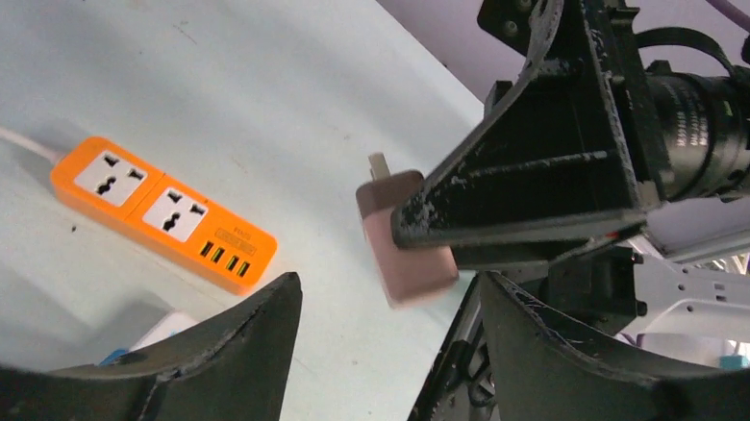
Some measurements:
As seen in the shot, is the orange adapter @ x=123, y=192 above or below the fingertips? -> The orange adapter @ x=123, y=192 appears above the fingertips in the shot.
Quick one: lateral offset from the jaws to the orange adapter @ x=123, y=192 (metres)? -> Around 0.195 metres left.
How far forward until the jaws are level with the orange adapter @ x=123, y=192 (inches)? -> Something like 5.1 inches.
